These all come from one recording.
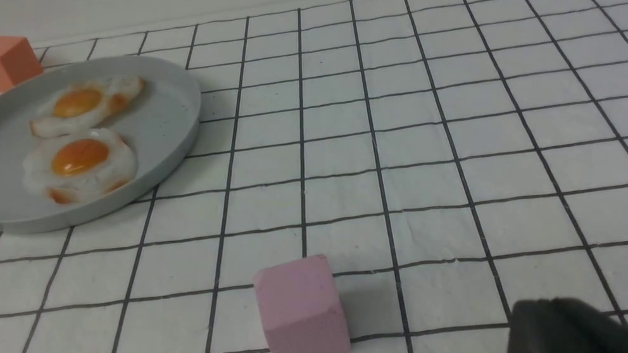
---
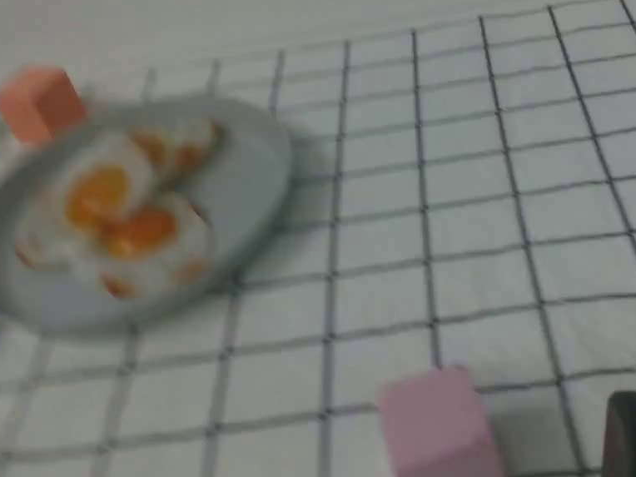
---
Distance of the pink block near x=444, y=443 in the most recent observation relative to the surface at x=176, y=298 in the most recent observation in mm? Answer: 177 millimeters
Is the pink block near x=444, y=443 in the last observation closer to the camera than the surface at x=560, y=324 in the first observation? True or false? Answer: False
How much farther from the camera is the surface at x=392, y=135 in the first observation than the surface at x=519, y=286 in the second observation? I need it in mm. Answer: 51 millimeters
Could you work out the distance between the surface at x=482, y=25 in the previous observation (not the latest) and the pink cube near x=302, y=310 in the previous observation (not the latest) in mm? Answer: 325 millimeters
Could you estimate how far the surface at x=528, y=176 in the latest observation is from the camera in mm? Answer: 389 millimeters
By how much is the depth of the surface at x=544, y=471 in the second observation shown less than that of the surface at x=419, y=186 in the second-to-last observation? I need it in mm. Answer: 82 millimeters
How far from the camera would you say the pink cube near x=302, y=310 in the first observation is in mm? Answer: 240 millimeters
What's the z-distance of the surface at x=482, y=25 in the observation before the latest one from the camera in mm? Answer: 471 millimeters
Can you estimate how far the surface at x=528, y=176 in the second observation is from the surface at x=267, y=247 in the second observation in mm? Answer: 142 millimeters
